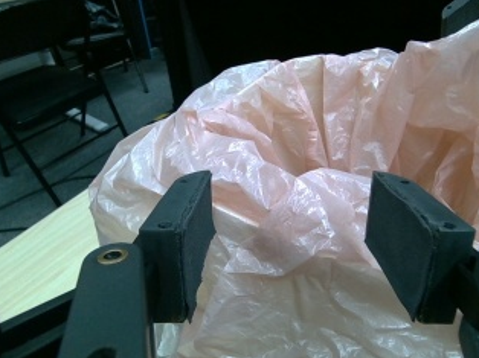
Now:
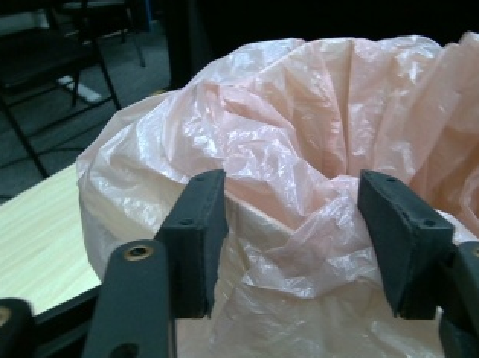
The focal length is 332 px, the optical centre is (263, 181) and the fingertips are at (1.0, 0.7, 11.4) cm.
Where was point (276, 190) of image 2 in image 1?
[245, 190]
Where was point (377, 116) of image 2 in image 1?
[350, 122]
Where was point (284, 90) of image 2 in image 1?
[261, 107]
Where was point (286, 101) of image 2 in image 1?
[263, 117]
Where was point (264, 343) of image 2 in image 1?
[248, 319]
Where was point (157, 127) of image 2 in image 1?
[148, 152]
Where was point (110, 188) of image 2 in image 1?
[114, 207]
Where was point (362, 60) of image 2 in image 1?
[332, 74]
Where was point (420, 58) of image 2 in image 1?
[380, 68]
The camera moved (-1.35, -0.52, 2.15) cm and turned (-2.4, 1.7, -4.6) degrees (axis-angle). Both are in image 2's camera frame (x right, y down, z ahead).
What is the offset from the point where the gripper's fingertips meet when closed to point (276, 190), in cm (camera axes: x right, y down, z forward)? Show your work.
Same point in image 1: (245, 190)
Lens distortion: small
Corrected for the turn = (245, 190) rotated by (2.4, -1.7, 4.6) degrees = (235, 174)
Disparity in x = 235 - 276 = -41 px
Pixels from centre = 235 - 263 = -28 px
Depth = (focal length * move right - pixels from centre * move ahead) / disparity = (332 * (-1.35) - (-28) * 2.15) / (-41) = (-448.2 - (-60.2)) / (-41) = -388 / (-41) = 9.5 cm
Right of the camera = (x - centre x) * depth / focal length = (276 - 263) * 9.5 / 332 = 0.4 cm
Down from the camera = (y - centre y) * depth / focal length = (190 - 181) * 9.5 / 332 = 0.3 cm
From the fingertips = (right, down, depth) - fingertips = (0.4, 0.3, 9.5) - (1.0, 0.7, 11.4) = (-0.6, -0.4, -1.9) cm
Is that point where the fingertips would close? maybe
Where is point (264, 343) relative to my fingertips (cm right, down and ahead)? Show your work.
Same point in image 1: (248, 319)
Lens distortion: small
Corrected for the turn = (248, 319) rotated by (2.4, -1.7, 4.6) degrees = (228, 301)
Disparity in y = 301 - 343 = -42 px
Pixels from centre = 301 - 181 = 120 px
Depth = (focal length * move down - pixels from centre * move ahead) / disparity = (332 * (-0.52) - 120 * 2.15) / (-42) = (-172.64 - 258) / (-42) = -430.64 / (-42) = 10.3 cm
Right of the camera = (x - centre x) * depth / focal length = (264 - 263) * 10.3 / 332 = 0.0 cm
Down from the camera = (y - centre y) * depth / focal length = (343 - 181) * 10.3 / 332 = 5.0 cm
From the fingertips = (right, down, depth) - fingertips = (0.0, 5.0, 10.3) - (1.0, 0.7, 11.4) = (-1.0, 4.3, -1.1) cm
Is that point where the fingertips would close? no
